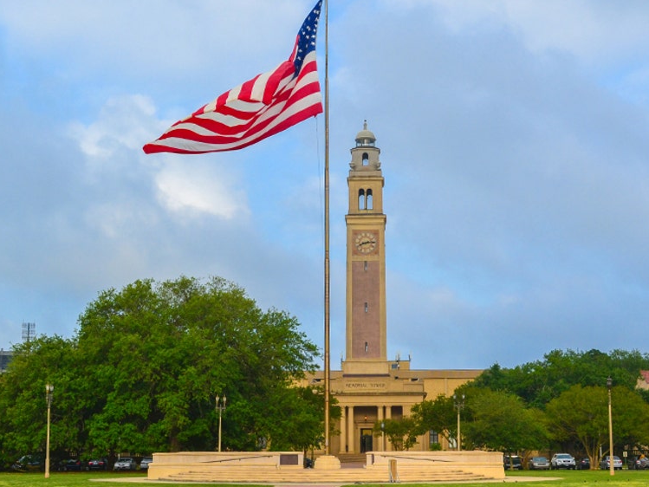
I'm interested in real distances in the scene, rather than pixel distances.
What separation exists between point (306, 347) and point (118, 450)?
14608 mm

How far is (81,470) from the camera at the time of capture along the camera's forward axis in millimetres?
67707

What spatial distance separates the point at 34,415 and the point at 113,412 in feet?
17.2

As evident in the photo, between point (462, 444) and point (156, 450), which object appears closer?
point (156, 450)

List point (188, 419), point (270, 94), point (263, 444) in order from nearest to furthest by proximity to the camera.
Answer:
point (270, 94), point (188, 419), point (263, 444)

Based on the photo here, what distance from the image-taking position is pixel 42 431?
5796 cm

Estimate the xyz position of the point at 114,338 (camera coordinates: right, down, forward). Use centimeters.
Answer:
(-1307, 592, 6086)

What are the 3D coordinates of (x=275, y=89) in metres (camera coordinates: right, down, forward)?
(-1.73, -5.40, 34.31)

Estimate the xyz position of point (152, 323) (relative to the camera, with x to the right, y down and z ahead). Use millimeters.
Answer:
(-10923, 5107, 62112)

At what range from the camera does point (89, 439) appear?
58.6m

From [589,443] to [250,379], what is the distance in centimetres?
3112

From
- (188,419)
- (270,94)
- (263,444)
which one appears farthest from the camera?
(263,444)

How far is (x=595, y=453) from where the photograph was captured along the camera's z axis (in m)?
75.9

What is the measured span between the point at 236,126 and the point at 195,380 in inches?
1070

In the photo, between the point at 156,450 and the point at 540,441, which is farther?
the point at 540,441

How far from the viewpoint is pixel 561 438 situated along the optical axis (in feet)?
257

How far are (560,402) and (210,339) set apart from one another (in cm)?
2994

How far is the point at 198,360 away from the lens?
59825 millimetres

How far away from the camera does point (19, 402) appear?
5986 centimetres

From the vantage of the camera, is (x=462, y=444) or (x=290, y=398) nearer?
(x=290, y=398)

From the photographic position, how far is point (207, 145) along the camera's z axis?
3295 cm

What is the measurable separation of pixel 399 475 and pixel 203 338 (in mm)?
20750

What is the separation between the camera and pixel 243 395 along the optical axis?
6417 cm
